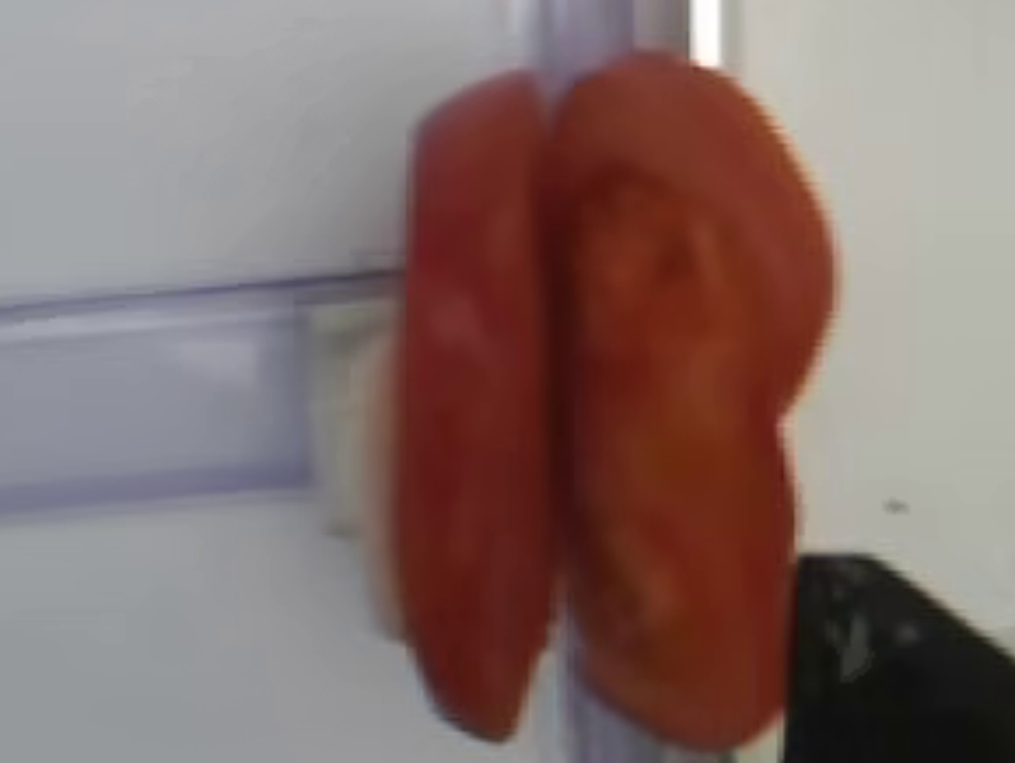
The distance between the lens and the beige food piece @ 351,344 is 254 millimetres.
